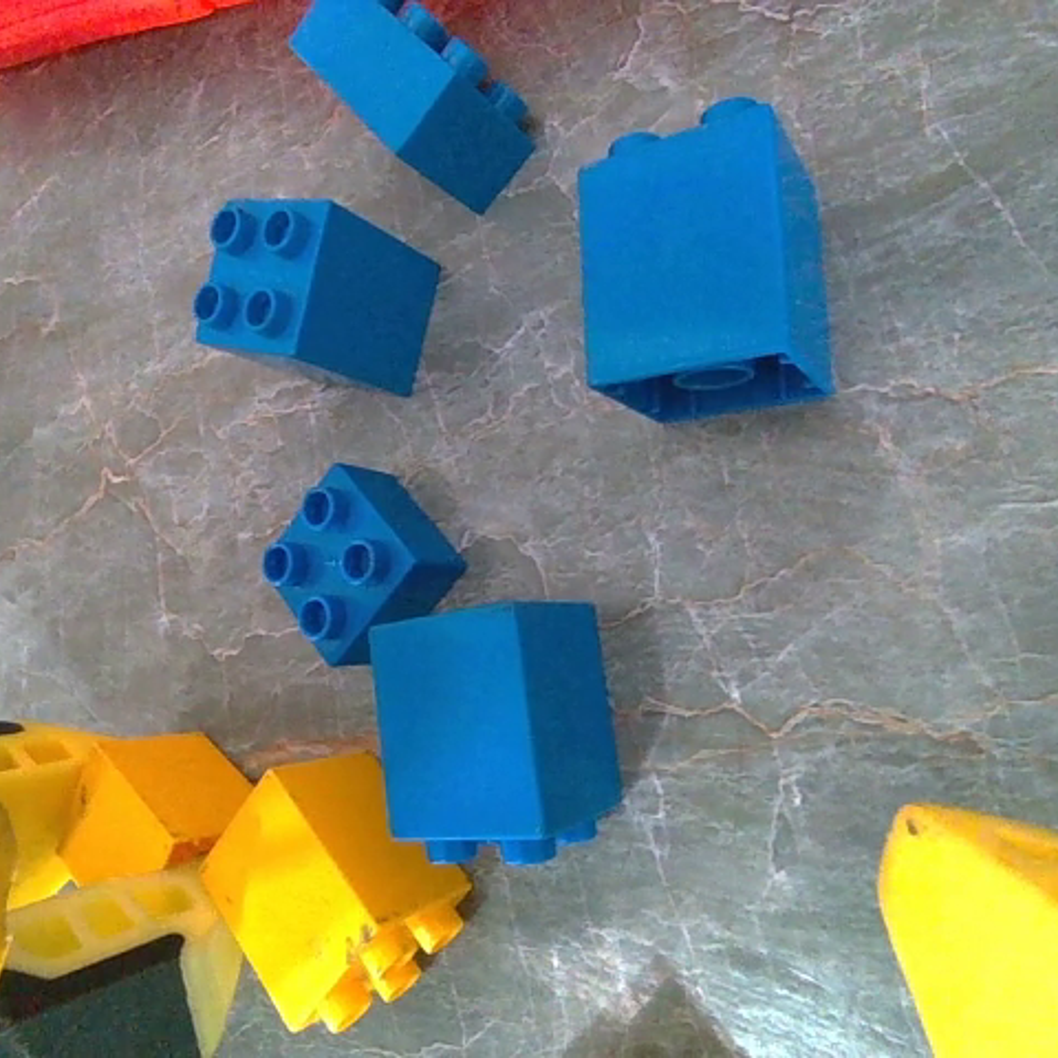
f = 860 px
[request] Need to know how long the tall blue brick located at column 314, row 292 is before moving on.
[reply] About 4.8 cm.
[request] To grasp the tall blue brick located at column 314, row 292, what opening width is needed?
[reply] 3.3 cm or so.
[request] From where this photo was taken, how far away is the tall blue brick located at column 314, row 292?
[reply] Looks like 16.9 cm.
